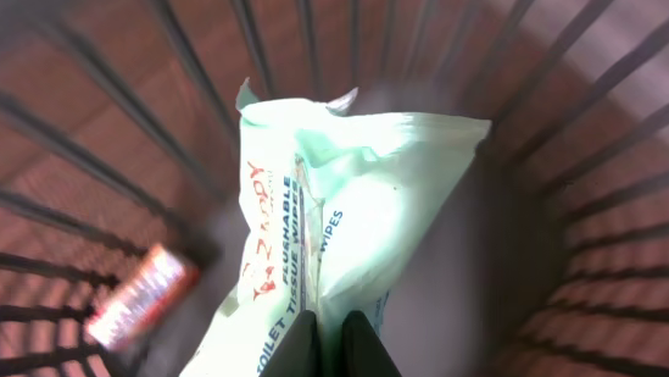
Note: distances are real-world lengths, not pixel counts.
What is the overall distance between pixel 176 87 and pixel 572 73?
24.9cm

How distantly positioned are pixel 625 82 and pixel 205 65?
246mm

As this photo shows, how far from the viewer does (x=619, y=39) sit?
0.754 feet

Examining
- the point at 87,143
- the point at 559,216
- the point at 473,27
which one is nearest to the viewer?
the point at 87,143

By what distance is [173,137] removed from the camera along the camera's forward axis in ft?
0.75

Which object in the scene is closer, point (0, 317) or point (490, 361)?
point (0, 317)

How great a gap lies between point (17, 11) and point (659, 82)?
1.005ft

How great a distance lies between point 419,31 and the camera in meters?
0.33

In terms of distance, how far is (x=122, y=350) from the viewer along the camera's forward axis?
30.4cm

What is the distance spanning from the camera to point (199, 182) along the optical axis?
0.932 ft

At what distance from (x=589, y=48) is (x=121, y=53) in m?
0.26

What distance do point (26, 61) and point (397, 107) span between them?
29.5cm

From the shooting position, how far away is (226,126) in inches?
10.12

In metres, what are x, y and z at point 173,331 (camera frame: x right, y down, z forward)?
(-0.130, 0.115, 0.314)

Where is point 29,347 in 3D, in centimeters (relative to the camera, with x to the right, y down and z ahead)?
(-18.6, 9.7, 23.4)

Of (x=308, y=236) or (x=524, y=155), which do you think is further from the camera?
(x=524, y=155)

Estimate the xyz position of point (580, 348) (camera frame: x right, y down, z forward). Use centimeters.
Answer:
(15.3, 10.0, 24.6)

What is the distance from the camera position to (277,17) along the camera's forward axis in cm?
21.8

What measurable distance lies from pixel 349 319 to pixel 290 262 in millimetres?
26

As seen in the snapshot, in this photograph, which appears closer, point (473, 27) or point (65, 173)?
point (65, 173)

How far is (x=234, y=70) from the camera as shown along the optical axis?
22.4 centimetres

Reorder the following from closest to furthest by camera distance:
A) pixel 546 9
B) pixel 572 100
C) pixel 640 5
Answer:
1. pixel 640 5
2. pixel 546 9
3. pixel 572 100

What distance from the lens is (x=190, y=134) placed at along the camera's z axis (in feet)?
0.78
